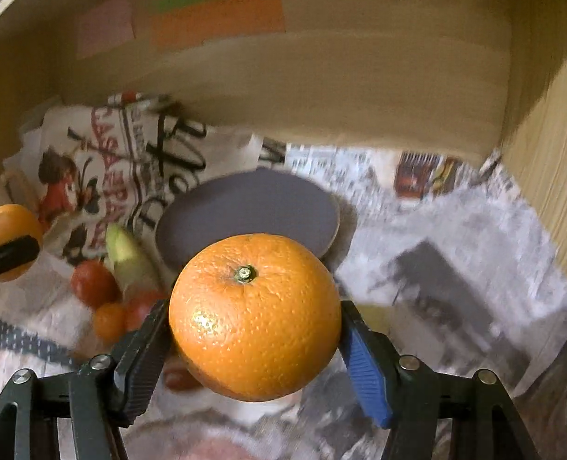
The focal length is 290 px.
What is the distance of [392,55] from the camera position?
0.300 meters

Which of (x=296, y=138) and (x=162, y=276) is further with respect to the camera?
(x=296, y=138)

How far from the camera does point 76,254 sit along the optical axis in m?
0.286

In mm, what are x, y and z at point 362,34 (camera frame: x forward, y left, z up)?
(292, -106, 244)

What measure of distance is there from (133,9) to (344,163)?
40.9 cm

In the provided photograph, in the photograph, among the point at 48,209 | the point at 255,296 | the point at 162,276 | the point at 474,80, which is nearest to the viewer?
the point at 255,296

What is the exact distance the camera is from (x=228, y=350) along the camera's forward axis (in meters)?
0.080

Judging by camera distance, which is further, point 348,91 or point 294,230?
point 348,91

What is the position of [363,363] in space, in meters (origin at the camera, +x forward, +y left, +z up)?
(0.079, -0.025, -0.040)

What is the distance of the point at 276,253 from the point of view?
0.318 feet

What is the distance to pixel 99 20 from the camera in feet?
1.018

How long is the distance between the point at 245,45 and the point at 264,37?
29mm

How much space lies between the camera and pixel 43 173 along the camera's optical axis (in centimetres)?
33.5

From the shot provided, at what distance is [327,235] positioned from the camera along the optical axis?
269 millimetres

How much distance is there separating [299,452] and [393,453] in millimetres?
121

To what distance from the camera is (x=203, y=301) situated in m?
0.087

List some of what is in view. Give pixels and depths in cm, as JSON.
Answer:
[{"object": "back panel", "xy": [354, 80], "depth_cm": 33.5}, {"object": "small citrus", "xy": [109, 322], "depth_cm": 18.5}]

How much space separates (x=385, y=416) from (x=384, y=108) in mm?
376
